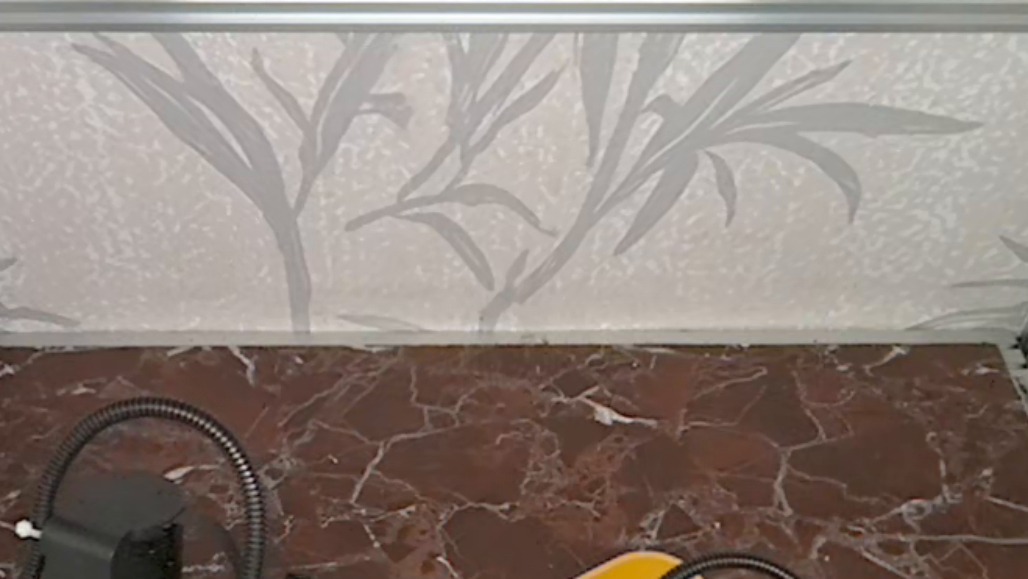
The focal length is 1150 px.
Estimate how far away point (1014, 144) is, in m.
1.105
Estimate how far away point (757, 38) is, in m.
1.023
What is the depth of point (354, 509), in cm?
110.4
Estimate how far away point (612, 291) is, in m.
1.241
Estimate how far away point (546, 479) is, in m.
1.127
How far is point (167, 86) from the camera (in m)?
1.040
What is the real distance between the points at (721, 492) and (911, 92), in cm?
41.0
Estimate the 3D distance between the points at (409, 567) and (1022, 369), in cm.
72.0
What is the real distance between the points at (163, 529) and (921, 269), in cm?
95.0
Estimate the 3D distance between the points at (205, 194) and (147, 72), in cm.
13.8
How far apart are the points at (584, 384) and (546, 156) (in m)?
0.239
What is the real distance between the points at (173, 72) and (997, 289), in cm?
88.1
